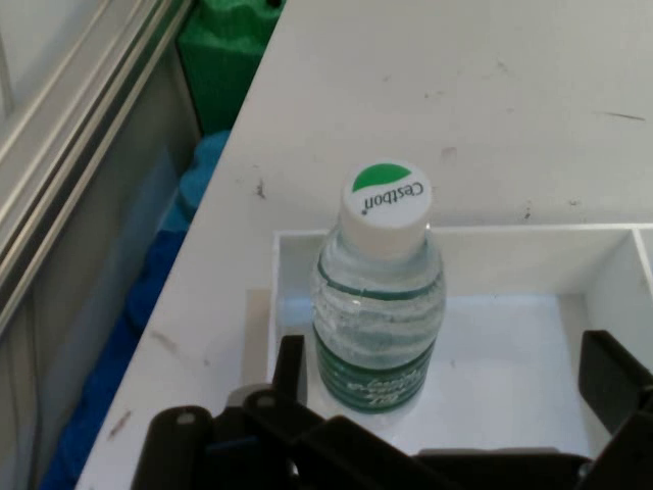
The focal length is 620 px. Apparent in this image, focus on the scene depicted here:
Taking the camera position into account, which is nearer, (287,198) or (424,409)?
(424,409)

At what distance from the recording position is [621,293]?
0.346 m

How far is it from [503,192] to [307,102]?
0.560 feet

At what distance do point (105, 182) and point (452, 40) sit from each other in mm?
418

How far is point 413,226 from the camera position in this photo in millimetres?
206

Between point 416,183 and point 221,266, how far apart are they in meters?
0.230

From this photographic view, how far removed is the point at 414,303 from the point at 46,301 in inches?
20.51

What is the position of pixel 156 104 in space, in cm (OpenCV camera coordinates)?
(-22.0, -18.1, 80.0)

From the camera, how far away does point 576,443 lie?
1.137 ft

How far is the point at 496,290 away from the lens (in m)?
0.389

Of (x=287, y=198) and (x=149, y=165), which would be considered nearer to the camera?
(x=287, y=198)

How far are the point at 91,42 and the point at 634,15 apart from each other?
0.483 meters

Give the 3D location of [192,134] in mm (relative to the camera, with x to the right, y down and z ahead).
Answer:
(-202, -166, 929)

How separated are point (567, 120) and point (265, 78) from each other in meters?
0.243

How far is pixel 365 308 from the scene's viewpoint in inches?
9.42

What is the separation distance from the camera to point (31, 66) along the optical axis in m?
0.546

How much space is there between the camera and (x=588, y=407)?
35.7cm

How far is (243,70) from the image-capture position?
0.683 meters

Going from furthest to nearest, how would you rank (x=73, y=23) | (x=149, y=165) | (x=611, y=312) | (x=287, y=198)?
(x=149, y=165) → (x=73, y=23) → (x=287, y=198) → (x=611, y=312)

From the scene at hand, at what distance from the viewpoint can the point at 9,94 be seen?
0.517m

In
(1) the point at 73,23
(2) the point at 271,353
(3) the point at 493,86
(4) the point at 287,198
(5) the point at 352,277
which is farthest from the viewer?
(1) the point at 73,23

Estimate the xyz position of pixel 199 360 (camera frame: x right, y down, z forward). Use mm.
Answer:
(-78, 71, 378)
